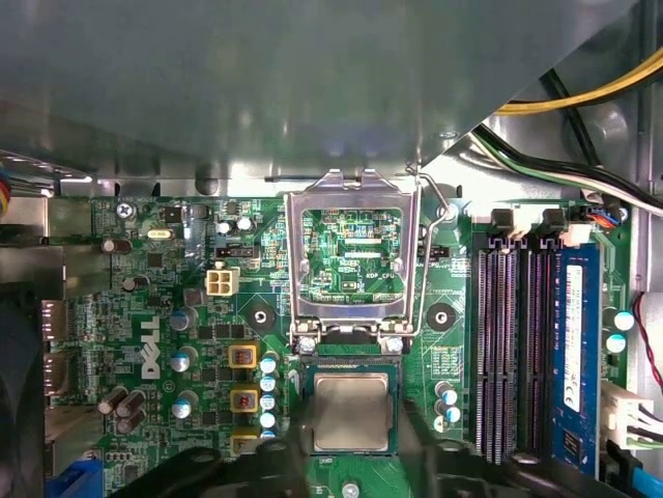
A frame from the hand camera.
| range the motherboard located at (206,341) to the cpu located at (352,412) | 67 millimetres. |
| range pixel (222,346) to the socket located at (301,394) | 39 millimetres. |
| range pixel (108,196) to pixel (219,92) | 119 millimetres. |
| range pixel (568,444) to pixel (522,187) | 104 millimetres. |
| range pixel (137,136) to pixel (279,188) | 74 millimetres. |
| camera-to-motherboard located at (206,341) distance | 171 millimetres. |
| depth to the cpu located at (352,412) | 167 millimetres. |
